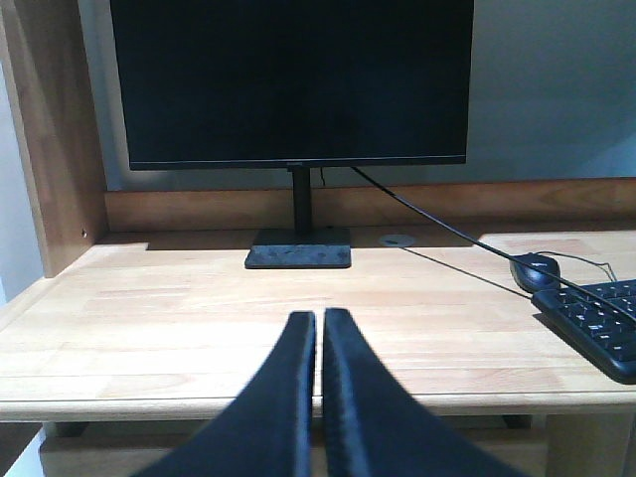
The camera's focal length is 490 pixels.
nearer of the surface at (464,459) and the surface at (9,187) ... the surface at (464,459)
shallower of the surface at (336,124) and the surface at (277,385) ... the surface at (277,385)
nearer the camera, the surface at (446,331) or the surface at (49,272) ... the surface at (446,331)
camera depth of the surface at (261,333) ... 60.1 cm
